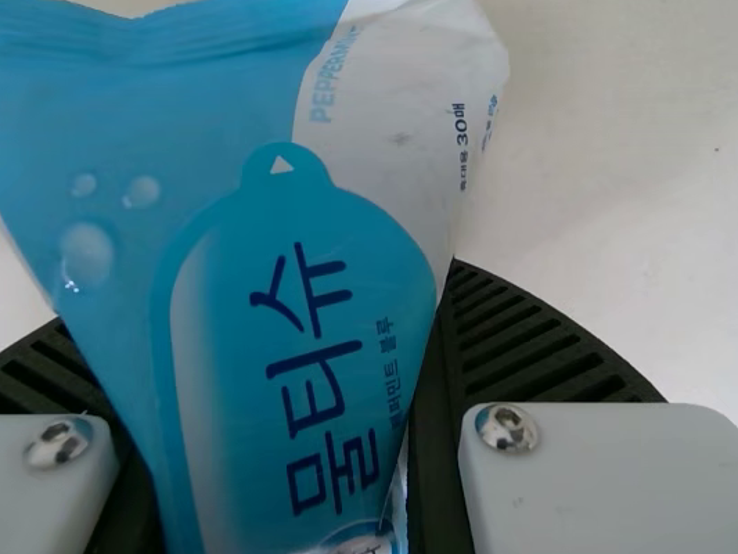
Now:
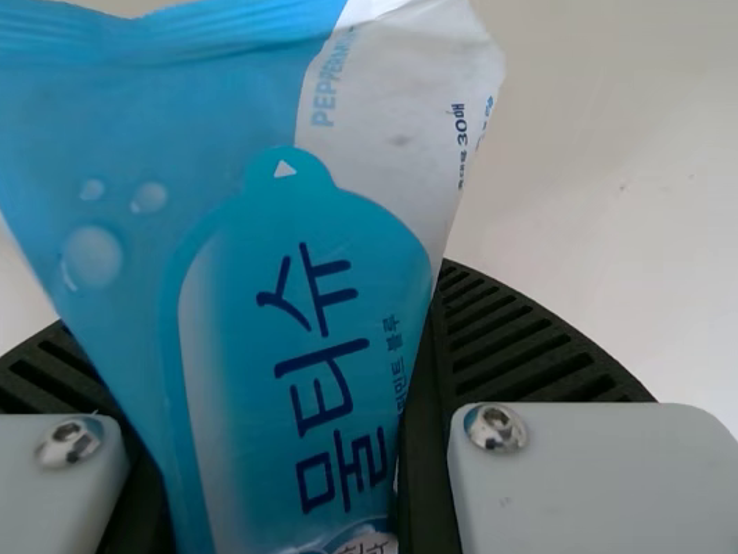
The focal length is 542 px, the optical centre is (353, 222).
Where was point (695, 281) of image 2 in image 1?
out of view
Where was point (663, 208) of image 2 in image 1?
out of view
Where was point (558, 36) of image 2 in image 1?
out of view
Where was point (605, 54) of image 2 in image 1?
out of view
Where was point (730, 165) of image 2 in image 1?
out of view
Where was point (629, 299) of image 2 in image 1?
[724, 287]
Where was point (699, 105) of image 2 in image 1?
out of view
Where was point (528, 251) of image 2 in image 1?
[612, 228]
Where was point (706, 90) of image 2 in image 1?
out of view
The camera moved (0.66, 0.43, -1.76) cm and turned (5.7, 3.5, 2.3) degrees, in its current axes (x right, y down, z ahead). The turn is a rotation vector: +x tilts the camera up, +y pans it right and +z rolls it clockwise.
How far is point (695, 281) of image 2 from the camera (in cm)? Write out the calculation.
Same point in image 1: out of view, so can't triangulate
Depth ≈ 16.2 cm
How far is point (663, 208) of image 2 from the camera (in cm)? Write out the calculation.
Same point in image 1: out of view, so can't triangulate
Depth ≈ 15.8 cm
